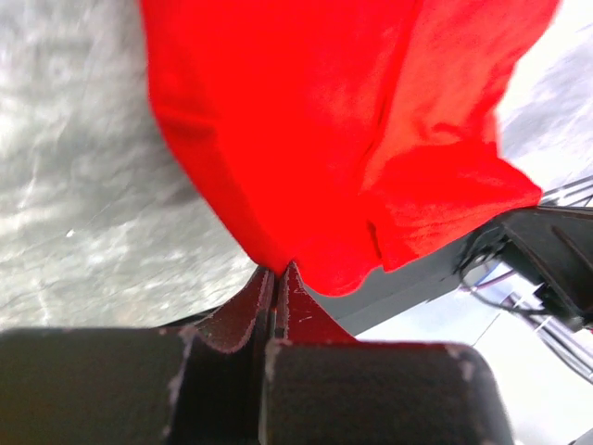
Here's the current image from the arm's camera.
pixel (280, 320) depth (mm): 87
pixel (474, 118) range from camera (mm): 245
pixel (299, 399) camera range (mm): 30
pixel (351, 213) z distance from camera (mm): 223
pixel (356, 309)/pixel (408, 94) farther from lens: pixel (356, 309)
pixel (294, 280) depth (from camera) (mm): 118
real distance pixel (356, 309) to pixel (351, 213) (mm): 153
